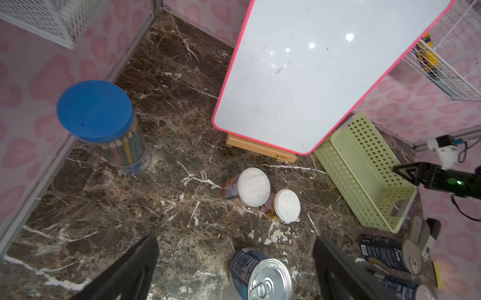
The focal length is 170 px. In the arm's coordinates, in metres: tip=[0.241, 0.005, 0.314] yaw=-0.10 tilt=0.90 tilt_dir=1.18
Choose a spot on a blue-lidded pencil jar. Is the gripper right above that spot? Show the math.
Blue-lidded pencil jar: at (96, 114)
Going straight down, the gripper lands at: (186, 227)
Gap right in the picture ≈ -0.124 m
Gap up in the picture ≈ 0.112 m
Picture right, in the arm's axes = (cos(yaw), sin(yaw)) = (cos(-0.10), sin(-0.10)) = (0.995, -0.100)
Picture up, in the arm's axes = (-sin(yaw), cos(yaw)) = (0.100, 0.995)
Move = gap right * picture right + gap up * picture up = -0.124 * (0.995, -0.100) + 0.112 * (0.100, 0.995) = (-0.112, 0.124) m
Goal = tip + move = (0.241, 0.005) + (-0.112, 0.124) = (0.129, 0.129) m
Distance to move = sqrt((-0.112)^2 + 0.124^2) = 0.167 m
Lined up (within 0.02 m)? 0.167 >= 0.02, so no
